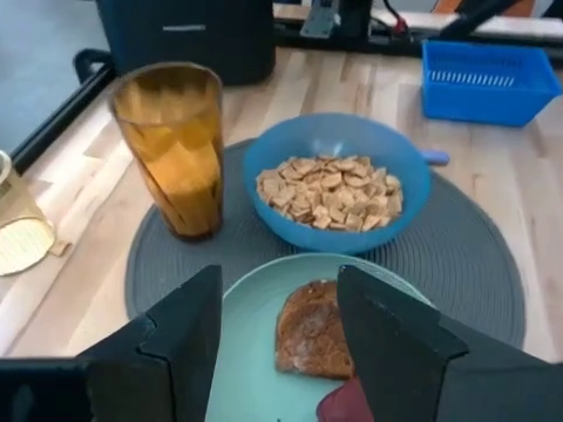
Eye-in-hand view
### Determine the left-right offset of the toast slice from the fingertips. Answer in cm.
Right by 4.0 cm.

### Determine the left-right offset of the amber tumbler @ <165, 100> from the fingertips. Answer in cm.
Left by 8.2 cm.

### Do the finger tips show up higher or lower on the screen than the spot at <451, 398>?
Higher.

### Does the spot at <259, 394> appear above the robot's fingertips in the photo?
No.

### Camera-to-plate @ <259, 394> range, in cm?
28.7 cm.

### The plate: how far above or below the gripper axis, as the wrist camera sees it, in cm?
Down by 17.1 cm.

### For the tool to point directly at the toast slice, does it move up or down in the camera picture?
Down.

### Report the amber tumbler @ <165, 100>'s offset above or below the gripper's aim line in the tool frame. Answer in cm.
Up by 3.6 cm.

